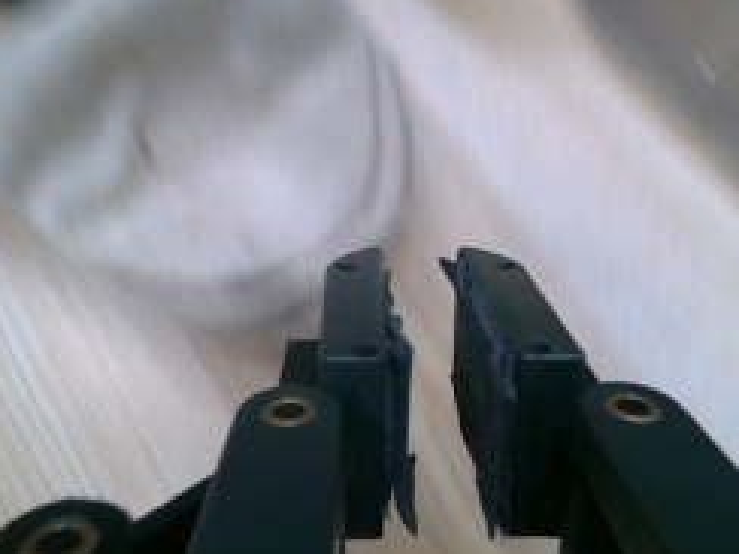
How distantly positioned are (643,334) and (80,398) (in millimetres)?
122

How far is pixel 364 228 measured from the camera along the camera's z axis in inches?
5.94

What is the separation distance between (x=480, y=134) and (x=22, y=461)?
0.125 m

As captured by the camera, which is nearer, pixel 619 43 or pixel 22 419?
pixel 22 419

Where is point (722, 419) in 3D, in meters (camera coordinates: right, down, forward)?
(0.073, 0.029, 0.137)

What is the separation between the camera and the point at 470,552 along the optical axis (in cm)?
13.0

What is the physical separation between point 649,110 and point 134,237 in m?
0.126

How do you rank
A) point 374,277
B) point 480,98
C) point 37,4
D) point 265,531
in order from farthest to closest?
point 480,98 → point 37,4 → point 374,277 → point 265,531

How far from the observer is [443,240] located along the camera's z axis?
150 millimetres

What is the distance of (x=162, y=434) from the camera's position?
0.455ft

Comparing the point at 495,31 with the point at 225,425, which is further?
the point at 495,31

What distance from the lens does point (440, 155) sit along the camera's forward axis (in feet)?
0.511

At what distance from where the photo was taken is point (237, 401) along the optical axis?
5.52 inches

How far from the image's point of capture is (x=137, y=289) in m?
0.148

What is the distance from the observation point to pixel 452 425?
0.137 m

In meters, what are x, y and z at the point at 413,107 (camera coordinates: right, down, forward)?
(0.011, -0.041, 0.160)

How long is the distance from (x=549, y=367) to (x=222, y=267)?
98 mm

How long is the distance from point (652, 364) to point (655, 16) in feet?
0.291

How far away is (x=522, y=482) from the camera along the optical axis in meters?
0.070

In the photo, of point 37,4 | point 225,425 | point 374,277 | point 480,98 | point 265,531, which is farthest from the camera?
point 480,98

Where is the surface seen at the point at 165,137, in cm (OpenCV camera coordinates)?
(-5.0, -3.4, 15.8)

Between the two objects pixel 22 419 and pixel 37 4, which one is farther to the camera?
pixel 22 419

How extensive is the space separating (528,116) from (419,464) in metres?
0.085
